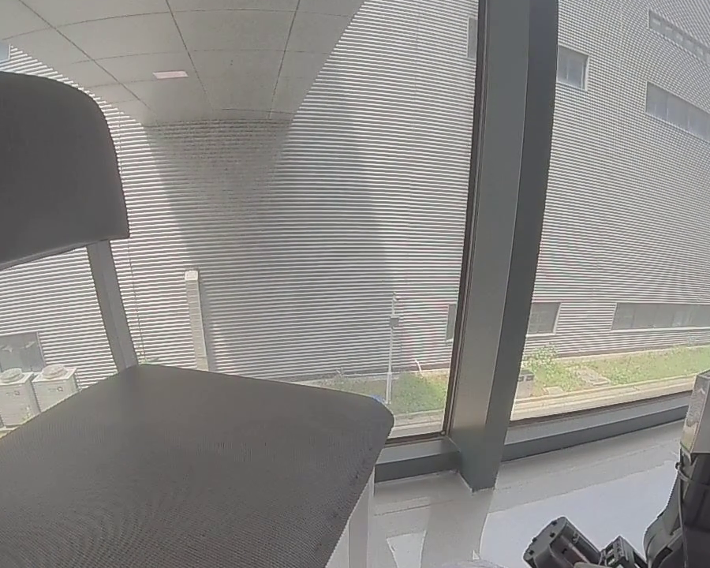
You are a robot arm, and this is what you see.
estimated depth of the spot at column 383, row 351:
33.4 inches
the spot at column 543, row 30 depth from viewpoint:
25.0 inches
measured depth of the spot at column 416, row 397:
35.0 inches
